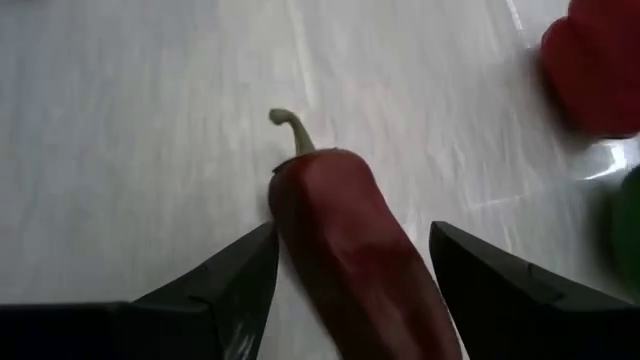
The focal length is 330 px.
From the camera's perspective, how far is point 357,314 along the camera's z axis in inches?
4.26

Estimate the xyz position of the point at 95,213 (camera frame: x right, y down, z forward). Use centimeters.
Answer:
(-8.8, 1.2, 12.4)

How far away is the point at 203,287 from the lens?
0.063 m

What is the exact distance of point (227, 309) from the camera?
6.6cm

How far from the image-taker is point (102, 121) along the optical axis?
0.439ft

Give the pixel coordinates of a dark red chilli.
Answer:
(350,250)

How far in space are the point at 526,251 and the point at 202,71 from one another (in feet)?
0.604

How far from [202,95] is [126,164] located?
4.4 centimetres

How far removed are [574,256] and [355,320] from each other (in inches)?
5.43

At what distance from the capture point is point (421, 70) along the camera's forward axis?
18.1 cm

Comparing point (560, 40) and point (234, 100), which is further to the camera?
point (560, 40)

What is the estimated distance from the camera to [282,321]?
130 millimetres

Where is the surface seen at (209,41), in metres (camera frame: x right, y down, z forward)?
(-0.055, -0.068, 0.156)

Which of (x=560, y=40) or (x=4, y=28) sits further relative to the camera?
(x=560, y=40)

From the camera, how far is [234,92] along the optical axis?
152mm

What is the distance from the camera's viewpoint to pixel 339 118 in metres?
0.161

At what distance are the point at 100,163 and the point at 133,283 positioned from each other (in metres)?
0.050

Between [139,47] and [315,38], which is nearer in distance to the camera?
[139,47]
